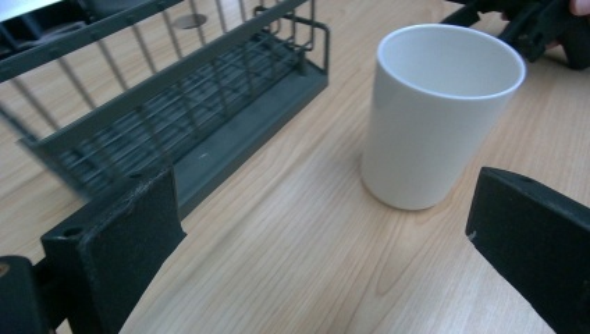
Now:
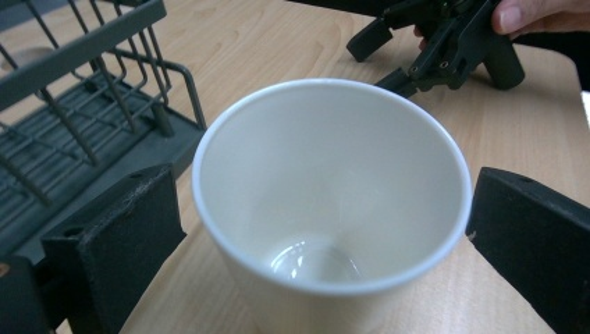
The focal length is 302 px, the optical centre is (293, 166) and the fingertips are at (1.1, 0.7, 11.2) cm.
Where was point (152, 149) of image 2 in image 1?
[292, 82]
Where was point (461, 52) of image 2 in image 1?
[539, 27]
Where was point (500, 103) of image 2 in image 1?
[571, 80]
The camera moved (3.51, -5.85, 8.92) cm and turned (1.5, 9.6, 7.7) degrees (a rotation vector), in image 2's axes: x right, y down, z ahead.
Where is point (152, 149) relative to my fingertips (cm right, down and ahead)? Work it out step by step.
Same point in image 1: (292, 82)
Lens distortion: small
Without the rotation = (292, 82) rotated by (-1.5, -9.6, -7.7) degrees = (230, 93)
Shift in x = 230 − 152 = 78 px
Pixels from centre = 230 − 293 = -63 px
Depth = (focal length × move right − pixels from centre × move ahead) ÷ shift = (302 × 3.51 − (-63) × 8.92) ÷ 78 = (1060.02 − (-561.96)) ÷ 78 = 1621.98 ÷ 78 = 20.8 cm
Right of the camera = (x − centre x) × depth ÷ focal length = (152 − 293) × 20.8 ÷ 302 = -9.7 cm
Down from the camera = (y − centre y) × depth ÷ focal length = (149 − 166) × 20.8 ÷ 302 = -1.2 cm
From the fingertips = (right, down, depth) − fingertips = (-9.7, -1.2, 20.8) − (1.1, 0.7, 11.2) = (-10.8, -1.9, 9.6) cm
Between the fingers? no
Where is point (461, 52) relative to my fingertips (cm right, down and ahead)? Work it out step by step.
Same point in image 1: (539, 27)
Lens distortion: small
Without the rotation = (539, 27) rotated by (-1.5, -9.6, -7.7) degrees = (445, 25)
Shift in y = 25 − 52 = -27 px
Pixels from centre = 25 − 166 = -141 px
Depth = (focal length × move down − pixels from centre × move ahead) ÷ shift = (302 × (-5.85) − (-141) × 8.92) ÷ (-27) = (-1766.7 − (-1257.72)) ÷ (-27) = -508.98 ÷ (-27) = 18.9 cm
Right of the camera = (x − centre x) × depth ÷ focal length = (461 − 293) × 18.9 ÷ 302 = 10.5 cm
Down from the camera = (y − centre y) × depth ÷ focal length = (52 − 166) × 18.9 ÷ 302 = -7.1 cm
From the fingertips = (right, down, depth) − fingertips = (10.5, -7.1, 18.9) − (1.1, 0.7, 11.2) = (9.4, -7.8, 7.7) cm
Between the fingers? no
